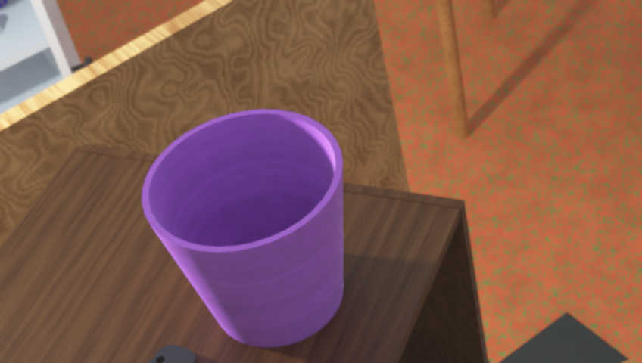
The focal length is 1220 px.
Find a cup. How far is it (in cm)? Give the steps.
Pixel: (251, 202)
Edges: (241, 112), (243, 343)
Size in pixels = √((243 - 241)² + (343 - 112)²) = 231 px
Real size ≈ 10.4 cm
Distance from the camera = focal length · real size / size in pixels = 1220 · 10.4 / 231 = 54.9 cm
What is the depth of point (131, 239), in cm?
61.9
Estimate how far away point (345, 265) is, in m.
0.58
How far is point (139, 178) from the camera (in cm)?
65.3
